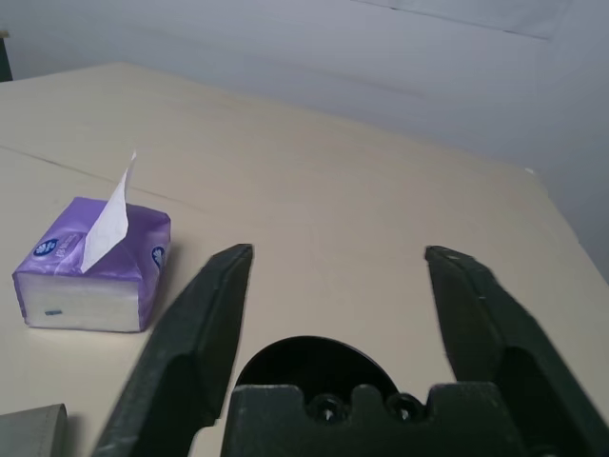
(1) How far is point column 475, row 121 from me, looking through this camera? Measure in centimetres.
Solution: 133.5 cm
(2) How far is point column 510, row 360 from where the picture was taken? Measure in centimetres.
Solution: 8.1 cm
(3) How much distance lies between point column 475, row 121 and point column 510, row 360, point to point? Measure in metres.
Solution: 1.435 m
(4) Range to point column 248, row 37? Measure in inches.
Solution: 54.7 in
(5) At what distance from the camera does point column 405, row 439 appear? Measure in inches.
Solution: 2.2 in
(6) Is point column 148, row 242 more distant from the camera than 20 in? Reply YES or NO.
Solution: NO
